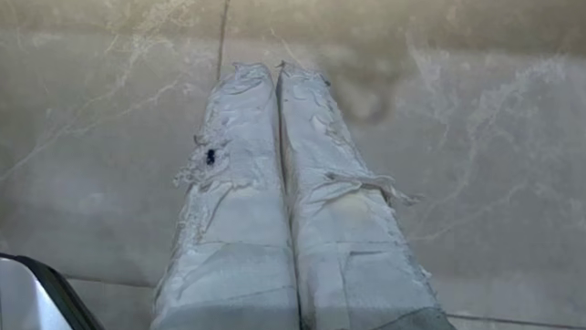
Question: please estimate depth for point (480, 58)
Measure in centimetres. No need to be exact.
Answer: 77 cm

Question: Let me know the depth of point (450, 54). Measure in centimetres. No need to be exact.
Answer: 77 cm

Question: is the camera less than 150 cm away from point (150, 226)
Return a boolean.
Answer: True

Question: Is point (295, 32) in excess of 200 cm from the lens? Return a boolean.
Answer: False

